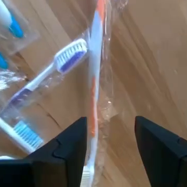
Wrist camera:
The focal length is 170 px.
gripper translation to the wrapped orange-and-white toothbrush at 94,82 ... 14 mm to the left / 12 mm up / 48 mm forward
